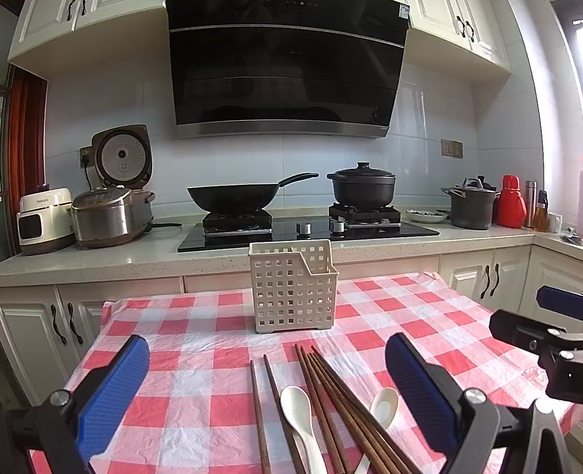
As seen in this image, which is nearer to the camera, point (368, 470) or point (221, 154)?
point (368, 470)

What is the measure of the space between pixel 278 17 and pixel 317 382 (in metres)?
1.07

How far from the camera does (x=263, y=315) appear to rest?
476 mm

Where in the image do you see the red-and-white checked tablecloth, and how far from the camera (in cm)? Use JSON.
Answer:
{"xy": [223, 333], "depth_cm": 48.3}

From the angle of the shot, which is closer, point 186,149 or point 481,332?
point 481,332

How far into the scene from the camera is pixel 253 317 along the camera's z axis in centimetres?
54.4

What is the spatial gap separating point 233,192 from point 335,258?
349 millimetres

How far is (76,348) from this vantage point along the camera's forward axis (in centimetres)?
61.6

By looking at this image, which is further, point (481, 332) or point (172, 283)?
point (172, 283)

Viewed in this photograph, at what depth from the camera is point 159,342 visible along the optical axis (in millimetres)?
440

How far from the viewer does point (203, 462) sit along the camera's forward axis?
0.21 metres

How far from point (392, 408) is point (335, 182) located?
0.81 metres

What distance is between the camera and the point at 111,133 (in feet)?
3.00

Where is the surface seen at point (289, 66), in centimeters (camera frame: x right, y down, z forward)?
(0.5, -64.0, 93.8)

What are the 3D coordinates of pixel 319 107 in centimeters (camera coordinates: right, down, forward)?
(11.9, -52.4, 107.6)

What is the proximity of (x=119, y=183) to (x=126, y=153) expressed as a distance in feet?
0.43

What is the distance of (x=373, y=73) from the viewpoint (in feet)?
3.29

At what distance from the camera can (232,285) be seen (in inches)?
26.69

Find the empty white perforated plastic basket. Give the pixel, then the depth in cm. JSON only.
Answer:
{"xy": [292, 285], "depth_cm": 46.9}
